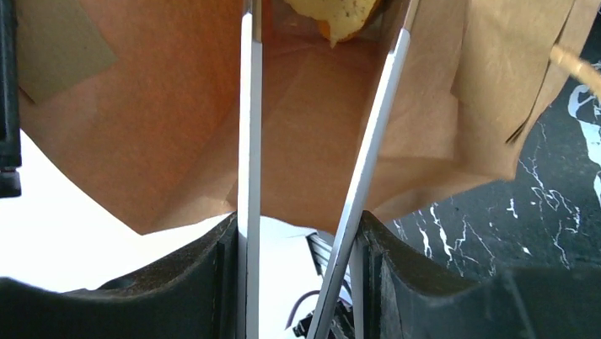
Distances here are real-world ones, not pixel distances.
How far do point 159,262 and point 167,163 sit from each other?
0.12 meters

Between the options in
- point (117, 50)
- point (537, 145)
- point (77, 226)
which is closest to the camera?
point (117, 50)

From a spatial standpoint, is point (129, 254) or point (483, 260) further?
point (129, 254)

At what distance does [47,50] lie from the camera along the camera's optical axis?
16.3 cm

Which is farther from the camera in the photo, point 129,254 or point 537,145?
point 129,254

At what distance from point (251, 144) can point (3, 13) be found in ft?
0.36

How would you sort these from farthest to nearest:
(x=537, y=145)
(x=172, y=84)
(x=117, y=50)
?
(x=537, y=145) > (x=172, y=84) > (x=117, y=50)

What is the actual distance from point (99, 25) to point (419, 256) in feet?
0.58

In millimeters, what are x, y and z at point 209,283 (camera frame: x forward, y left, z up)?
(90, 22, -28)

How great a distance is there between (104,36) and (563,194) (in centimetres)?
28.2

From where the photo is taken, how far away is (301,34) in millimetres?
260

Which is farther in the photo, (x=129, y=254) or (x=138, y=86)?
(x=129, y=254)

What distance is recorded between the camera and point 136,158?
0.19m

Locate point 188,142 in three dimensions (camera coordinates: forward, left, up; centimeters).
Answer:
(21.7, 6.5, 1.6)

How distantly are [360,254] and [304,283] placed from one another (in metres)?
0.74

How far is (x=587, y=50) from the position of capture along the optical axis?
0.628 feet

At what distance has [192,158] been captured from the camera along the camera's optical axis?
0.712ft

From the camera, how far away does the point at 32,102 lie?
0.542 feet

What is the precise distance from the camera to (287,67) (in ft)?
0.82

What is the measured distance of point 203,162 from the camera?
0.693 feet

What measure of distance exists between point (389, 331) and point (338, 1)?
0.22 meters

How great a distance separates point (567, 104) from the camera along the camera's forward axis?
20.9 centimetres

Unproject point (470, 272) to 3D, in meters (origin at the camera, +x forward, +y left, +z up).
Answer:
(0.341, -0.164, -0.100)
